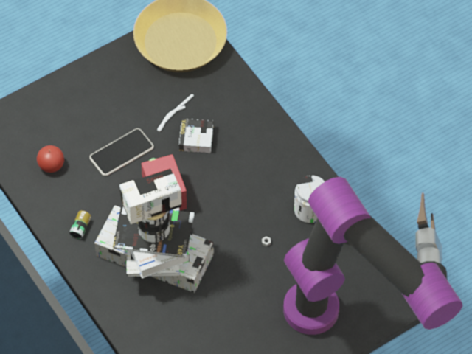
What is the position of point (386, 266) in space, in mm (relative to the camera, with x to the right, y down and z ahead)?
(326, 195, 4208)

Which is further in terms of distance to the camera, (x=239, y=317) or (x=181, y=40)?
(x=181, y=40)

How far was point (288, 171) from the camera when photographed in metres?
4.795

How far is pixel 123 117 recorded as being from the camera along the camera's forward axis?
4.879 meters

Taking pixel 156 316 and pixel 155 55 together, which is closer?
pixel 156 316

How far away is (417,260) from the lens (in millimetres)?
4230

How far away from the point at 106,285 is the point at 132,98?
544mm

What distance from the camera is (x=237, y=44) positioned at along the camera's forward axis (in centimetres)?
609.5

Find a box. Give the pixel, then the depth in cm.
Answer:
(150,195), 439.4 cm

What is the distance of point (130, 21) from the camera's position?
6.141 meters

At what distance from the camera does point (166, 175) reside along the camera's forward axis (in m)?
4.423

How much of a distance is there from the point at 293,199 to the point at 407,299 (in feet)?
2.009

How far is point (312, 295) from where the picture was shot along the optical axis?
4.389 meters

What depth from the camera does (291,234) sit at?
15.410ft

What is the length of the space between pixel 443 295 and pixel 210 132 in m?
0.899

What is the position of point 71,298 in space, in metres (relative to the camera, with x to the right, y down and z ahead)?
(-0.477, 0.351, 5.603)
